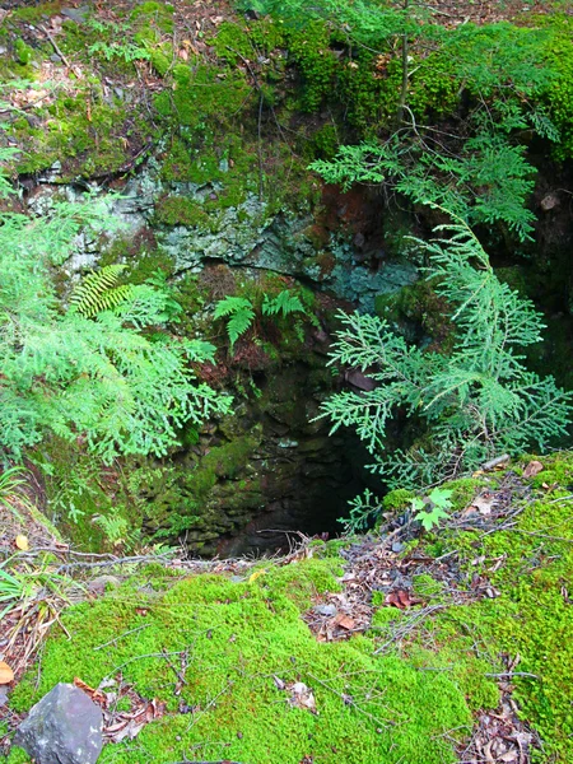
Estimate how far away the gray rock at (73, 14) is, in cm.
566.4
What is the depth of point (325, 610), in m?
2.590
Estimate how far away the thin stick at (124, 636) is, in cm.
233.6
